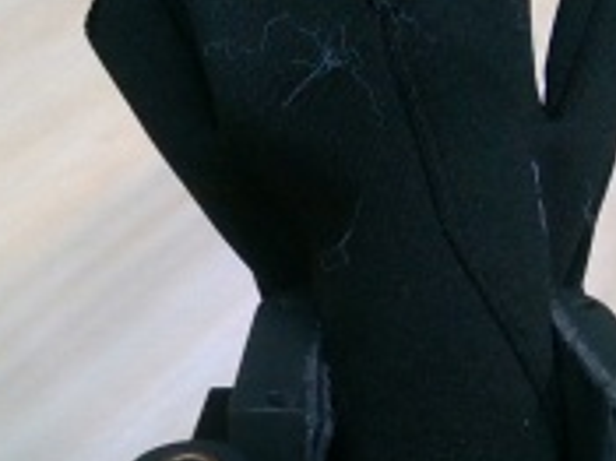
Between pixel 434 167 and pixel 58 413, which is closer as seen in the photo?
pixel 434 167

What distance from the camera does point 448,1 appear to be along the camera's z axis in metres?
0.090

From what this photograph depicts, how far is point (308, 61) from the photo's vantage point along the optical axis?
0.091 m

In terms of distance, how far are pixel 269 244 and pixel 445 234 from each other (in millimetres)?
26

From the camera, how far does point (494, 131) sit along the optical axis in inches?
3.54

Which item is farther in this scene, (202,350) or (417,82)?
(202,350)

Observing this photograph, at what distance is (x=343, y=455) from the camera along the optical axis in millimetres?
85

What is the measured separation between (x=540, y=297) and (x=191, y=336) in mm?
234

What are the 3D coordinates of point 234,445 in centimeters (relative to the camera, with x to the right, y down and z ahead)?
(-0.7, 2.2, 7.7)

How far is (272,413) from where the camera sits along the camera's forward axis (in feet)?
0.251

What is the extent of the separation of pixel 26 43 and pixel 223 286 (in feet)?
0.537

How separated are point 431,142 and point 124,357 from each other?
9.25 inches

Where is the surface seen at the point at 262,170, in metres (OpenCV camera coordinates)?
(-0.005, -0.007, 0.094)

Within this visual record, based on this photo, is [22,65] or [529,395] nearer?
[529,395]

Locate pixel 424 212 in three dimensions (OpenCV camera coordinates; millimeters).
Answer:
(13, -2, 88)

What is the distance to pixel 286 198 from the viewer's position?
0.309 feet

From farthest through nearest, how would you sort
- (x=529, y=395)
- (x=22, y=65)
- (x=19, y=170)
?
(x=22, y=65) → (x=19, y=170) → (x=529, y=395)

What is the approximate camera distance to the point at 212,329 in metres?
0.307

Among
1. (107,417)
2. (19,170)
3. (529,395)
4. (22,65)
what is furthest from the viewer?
(22,65)

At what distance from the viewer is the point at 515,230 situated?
0.087 m

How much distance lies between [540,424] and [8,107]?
333 millimetres

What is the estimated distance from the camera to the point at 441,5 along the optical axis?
90 millimetres
